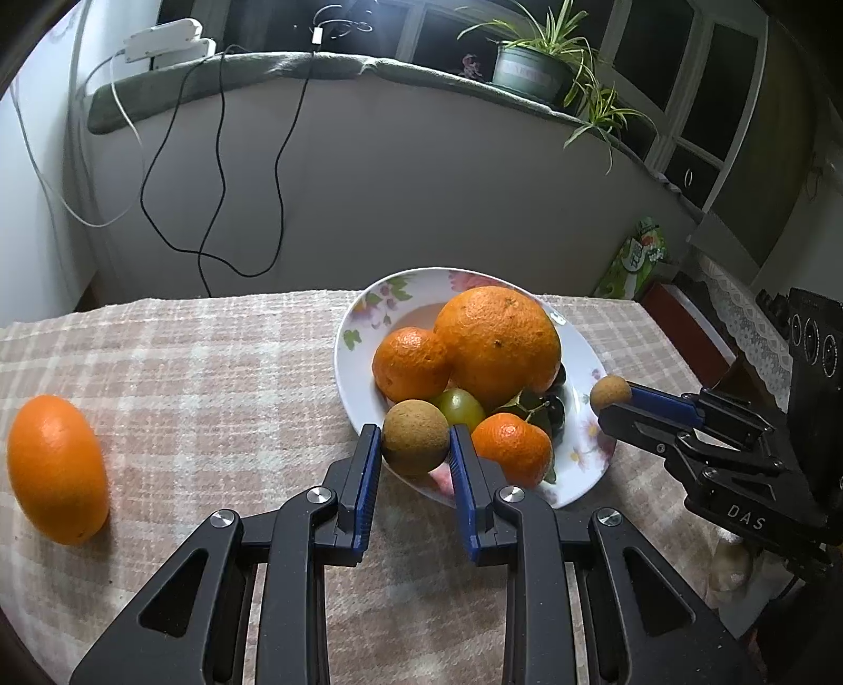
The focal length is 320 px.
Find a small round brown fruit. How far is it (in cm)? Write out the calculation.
Location: (414, 435)
Edges: (382, 437), (449, 442)
Span in the image = √((449 - 382)² + (442 - 437)²) = 67 px
Actual span ≈ 2.4 cm
Distance from the camera = focal length · actual span / span in the image = 320 · 2.4 / 67 = 11.5 cm
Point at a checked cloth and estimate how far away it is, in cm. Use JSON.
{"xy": [211, 379], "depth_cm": 16.6}
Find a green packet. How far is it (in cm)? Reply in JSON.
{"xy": [636, 259], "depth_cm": 67.7}
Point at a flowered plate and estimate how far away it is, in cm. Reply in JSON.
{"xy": [362, 315], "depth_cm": 18.7}
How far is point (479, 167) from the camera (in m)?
0.474
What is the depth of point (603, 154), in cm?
49.4
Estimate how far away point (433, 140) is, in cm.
42.0
